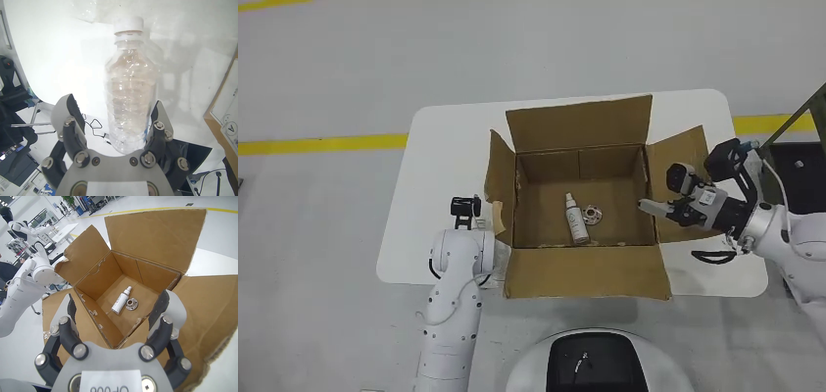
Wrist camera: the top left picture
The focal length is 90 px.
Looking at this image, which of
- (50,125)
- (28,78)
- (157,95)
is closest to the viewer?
(157,95)

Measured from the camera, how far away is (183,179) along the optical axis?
0.06 m

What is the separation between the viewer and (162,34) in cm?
10.4

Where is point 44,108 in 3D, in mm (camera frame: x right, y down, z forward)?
(-1220, 150, 1458)

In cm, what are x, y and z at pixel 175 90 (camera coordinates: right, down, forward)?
(8.9, -1.2, 12.9)

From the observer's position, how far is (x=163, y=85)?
0.13 meters

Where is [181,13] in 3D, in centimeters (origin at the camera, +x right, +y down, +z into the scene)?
(7.3, -9.5, 8.8)

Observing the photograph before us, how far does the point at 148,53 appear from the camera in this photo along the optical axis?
0.12m

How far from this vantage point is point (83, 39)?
0.14 metres

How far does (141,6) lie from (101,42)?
67 mm

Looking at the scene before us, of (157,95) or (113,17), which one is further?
(157,95)

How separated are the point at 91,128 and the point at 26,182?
11.303 ft

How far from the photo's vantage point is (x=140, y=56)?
0.10 m

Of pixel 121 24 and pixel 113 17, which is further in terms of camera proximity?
pixel 113 17

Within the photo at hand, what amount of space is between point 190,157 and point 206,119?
0.67 meters

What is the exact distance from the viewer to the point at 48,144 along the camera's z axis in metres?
2.04

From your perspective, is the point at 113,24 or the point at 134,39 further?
the point at 113,24

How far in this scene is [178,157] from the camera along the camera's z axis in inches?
2.76

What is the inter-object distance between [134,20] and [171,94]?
0.11 meters

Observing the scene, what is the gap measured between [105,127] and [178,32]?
1.15 m

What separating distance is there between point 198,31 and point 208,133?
6.31 inches

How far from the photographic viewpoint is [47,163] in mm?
63

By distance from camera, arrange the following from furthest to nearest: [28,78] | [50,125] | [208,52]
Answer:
[50,125] → [28,78] → [208,52]
